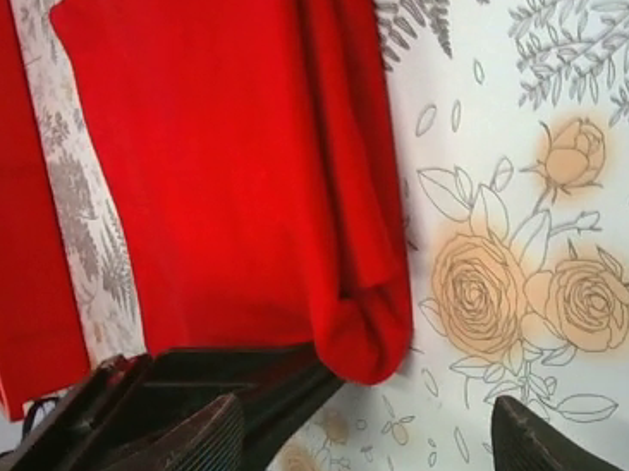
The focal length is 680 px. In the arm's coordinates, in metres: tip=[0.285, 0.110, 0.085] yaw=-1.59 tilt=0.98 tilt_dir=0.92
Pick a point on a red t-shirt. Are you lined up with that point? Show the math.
Red t-shirt: pixel (217, 30)
Going straight down, the gripper lands at: (563, 333)
Gap right in the image ≈ -0.142 m
Gap up in the image ≈ 0.085 m
Image right, in the arm's axes = (cos(yaw), sin(yaw)) = (cos(-1.59), sin(-1.59)) = (-0.019, -1.000)
Image up, in the arm's axes = (-sin(yaw), cos(yaw)) = (1.000, -0.019)
Move = gap right × image right + gap up × image up = -0.142 × (-0.019, -1.000) + 0.085 × (1.000, -0.019) = (0.088, 0.140) m
New position = tip + move = (0.285, 0.110) + (0.088, 0.140) = (0.373, 0.250) m
Distance to move = √(0.088² + 0.140²) = 0.165 m
Lined up (within 0.02 m)? 0.165 ≥ 0.02, so no
